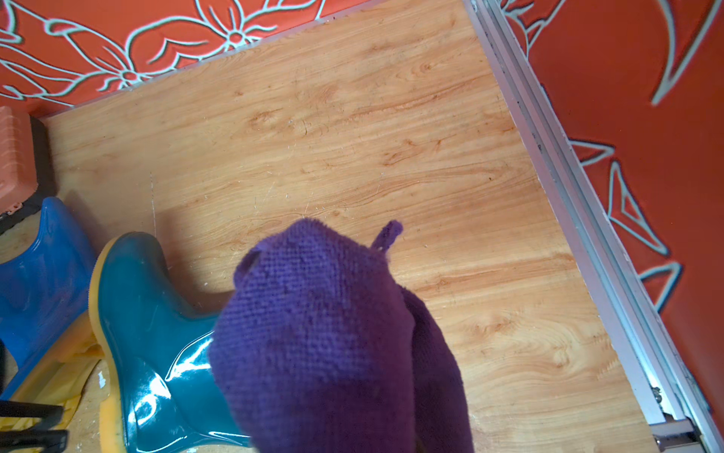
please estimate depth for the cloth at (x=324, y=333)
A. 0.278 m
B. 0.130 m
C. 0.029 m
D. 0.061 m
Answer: D
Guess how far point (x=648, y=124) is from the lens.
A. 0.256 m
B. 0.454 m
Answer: A
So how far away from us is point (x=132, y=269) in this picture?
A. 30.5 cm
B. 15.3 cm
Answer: A
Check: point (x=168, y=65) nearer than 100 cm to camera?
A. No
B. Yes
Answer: B
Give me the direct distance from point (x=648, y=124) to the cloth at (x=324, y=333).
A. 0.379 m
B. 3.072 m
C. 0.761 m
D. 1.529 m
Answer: A
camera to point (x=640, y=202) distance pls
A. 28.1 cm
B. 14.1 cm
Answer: A
